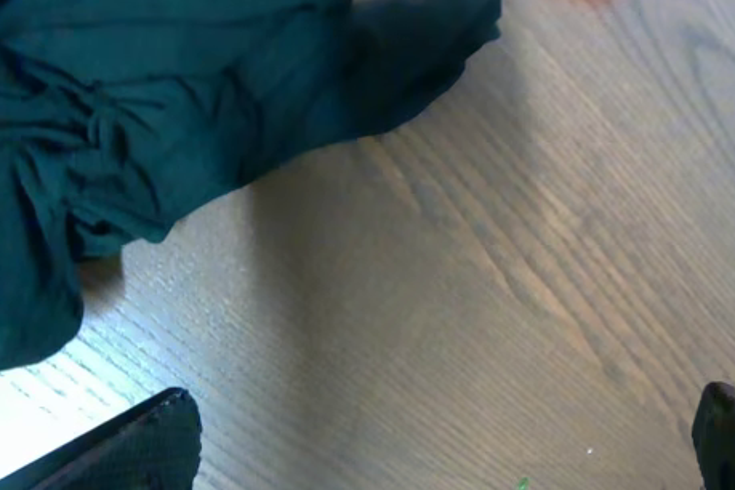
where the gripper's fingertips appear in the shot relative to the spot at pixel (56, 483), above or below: above
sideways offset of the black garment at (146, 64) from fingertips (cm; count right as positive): -10.9
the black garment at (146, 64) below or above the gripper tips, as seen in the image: above
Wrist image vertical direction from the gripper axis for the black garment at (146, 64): up
